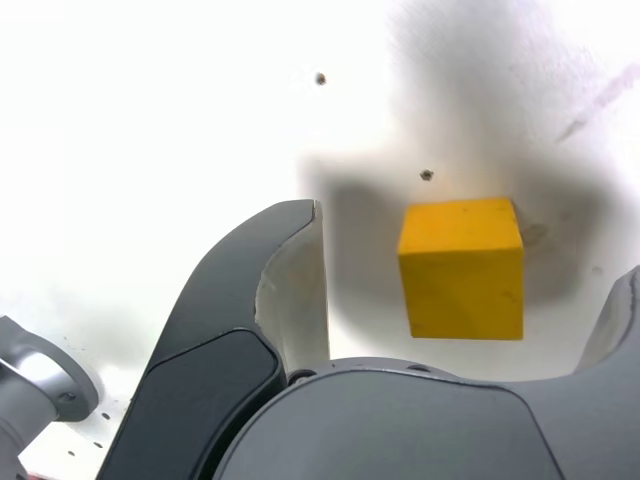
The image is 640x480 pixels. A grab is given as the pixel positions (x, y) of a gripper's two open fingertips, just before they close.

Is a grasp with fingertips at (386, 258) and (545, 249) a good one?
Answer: Yes

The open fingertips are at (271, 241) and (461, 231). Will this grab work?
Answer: No

